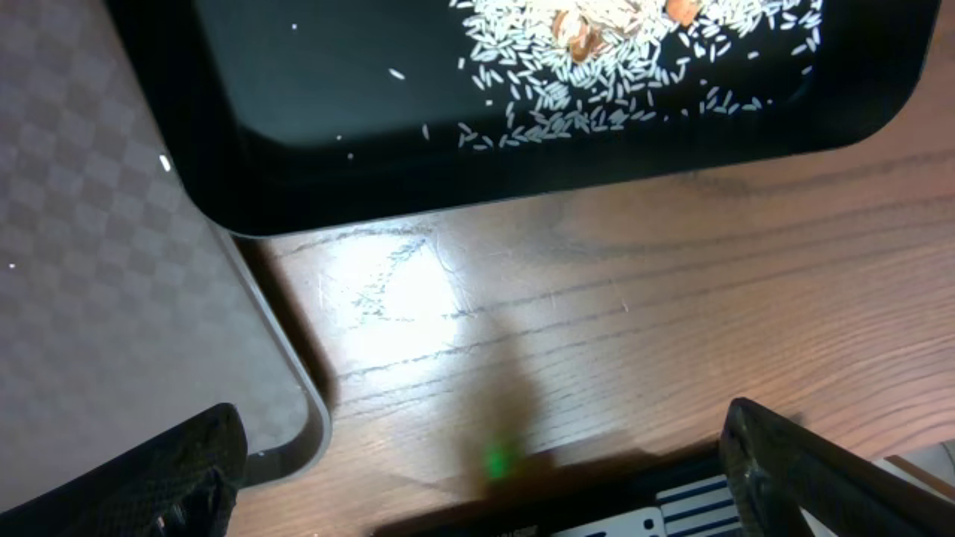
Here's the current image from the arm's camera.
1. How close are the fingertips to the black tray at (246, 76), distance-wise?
Around 174 mm, I'd say.
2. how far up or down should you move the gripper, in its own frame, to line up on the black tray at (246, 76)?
The gripper should go 60 mm up.
